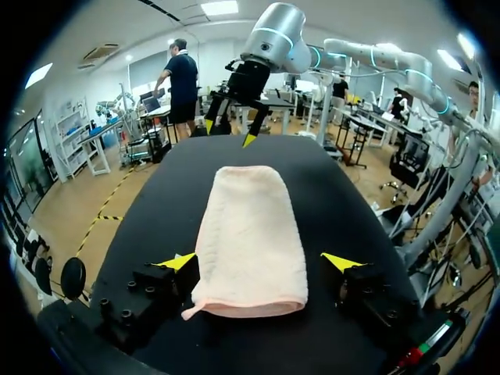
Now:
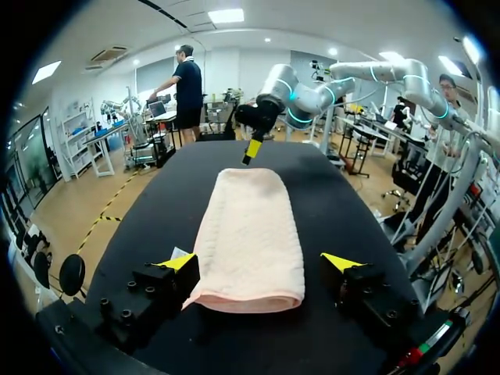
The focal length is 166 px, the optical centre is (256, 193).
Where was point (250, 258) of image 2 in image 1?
[252, 262]
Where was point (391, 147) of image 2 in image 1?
[388, 138]
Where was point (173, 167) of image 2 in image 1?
[170, 165]
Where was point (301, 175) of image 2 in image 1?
[300, 171]
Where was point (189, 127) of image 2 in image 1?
[184, 121]
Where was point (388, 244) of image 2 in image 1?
[387, 239]
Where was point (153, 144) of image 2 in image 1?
[148, 140]
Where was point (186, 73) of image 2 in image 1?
[179, 66]
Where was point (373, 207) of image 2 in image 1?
[370, 199]
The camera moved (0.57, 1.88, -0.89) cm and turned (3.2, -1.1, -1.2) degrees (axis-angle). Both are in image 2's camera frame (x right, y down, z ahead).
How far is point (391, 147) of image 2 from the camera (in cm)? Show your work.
Match in image 1: (388, 138)
Lens distortion: too large to triangulate
Depth by eye ≈ 314.2 cm
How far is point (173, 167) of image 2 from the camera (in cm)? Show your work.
Match in image 1: (170, 165)
Lens distortion: too large to triangulate
Depth by eye ≈ 54.9 cm
